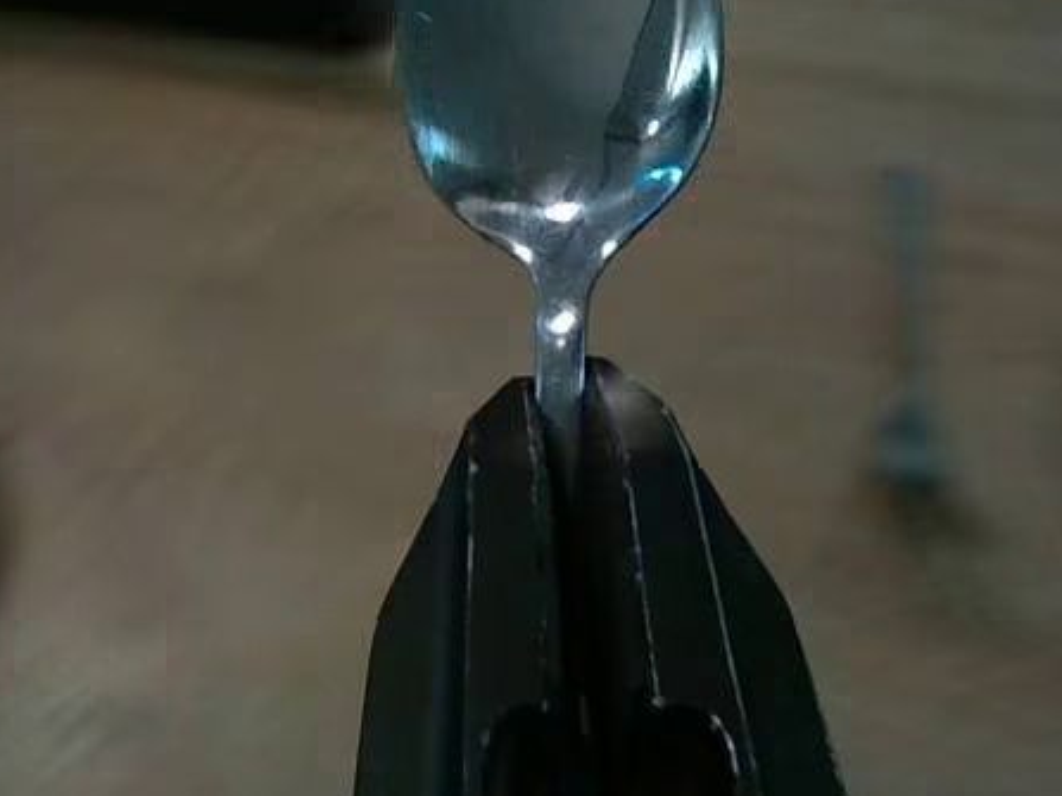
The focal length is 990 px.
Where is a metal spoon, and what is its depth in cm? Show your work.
Pixel: (557, 8)
Opposite edges: (397, 72), (723, 72)
Size in pixels = 723 - 397 = 326 px
Physical size ≈ 4.1 cm
Depth = focal length · physical size / size in pixels = 990 · 4.1 / 326 = 12.5 cm
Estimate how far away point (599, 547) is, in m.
0.078
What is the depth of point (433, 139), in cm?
12.3
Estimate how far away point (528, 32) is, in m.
0.117
